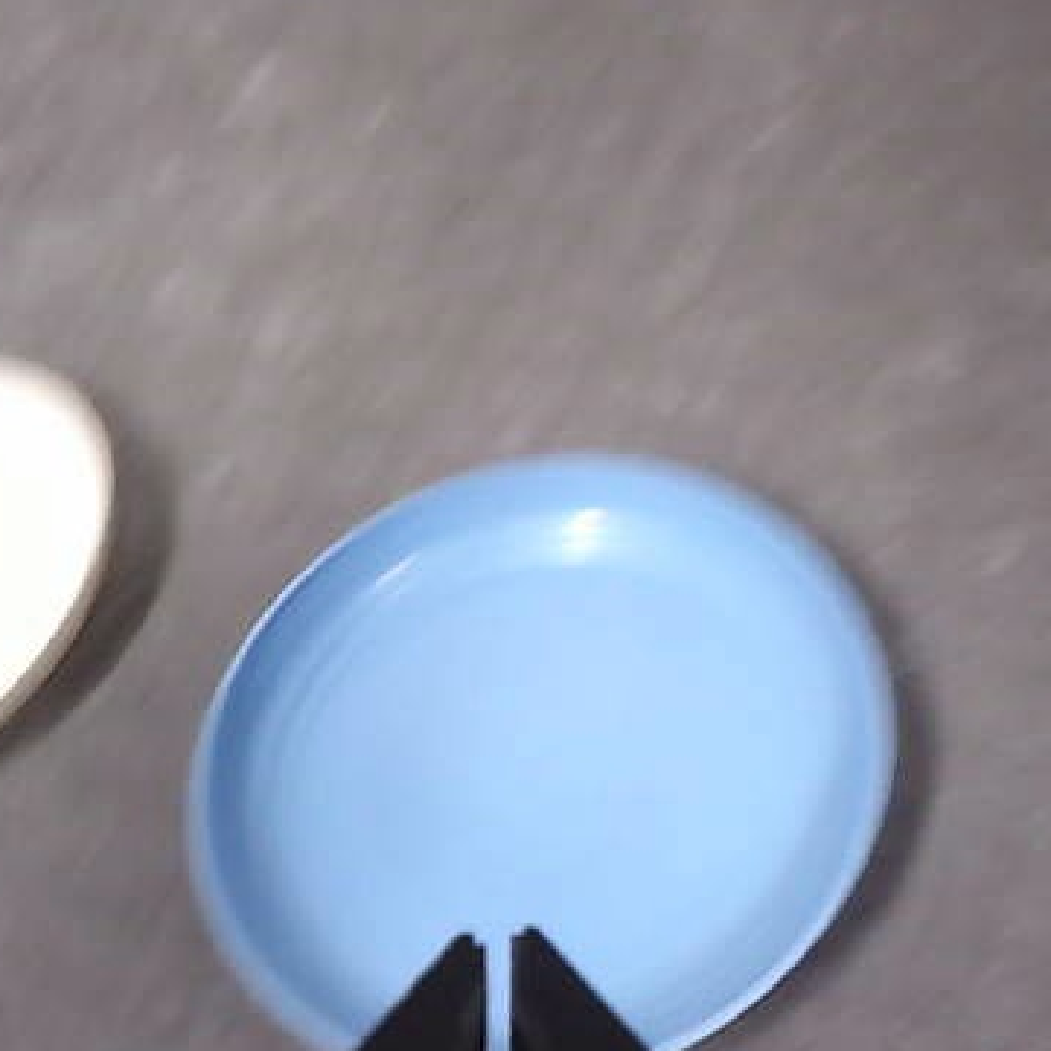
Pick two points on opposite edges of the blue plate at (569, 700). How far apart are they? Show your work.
Real size ≈ 19.9 cm
Edges: (193, 844), (890, 691)
Apparent size = √((890 − 193)² + (844 − 691)²) = 714 px
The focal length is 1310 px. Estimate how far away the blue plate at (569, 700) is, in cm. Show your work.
Depth = focal length × real size ÷ apparent size = 1310 × 19.9 ÷ 714 = 36.5 cm
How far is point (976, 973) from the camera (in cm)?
32.8
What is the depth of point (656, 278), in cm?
48.5
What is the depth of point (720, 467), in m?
0.432
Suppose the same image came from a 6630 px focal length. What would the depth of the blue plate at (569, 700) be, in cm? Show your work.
Depth = focal length × real size ÷ apparent size = 6630 × 19.9 ÷ 714 = 184.8 cm
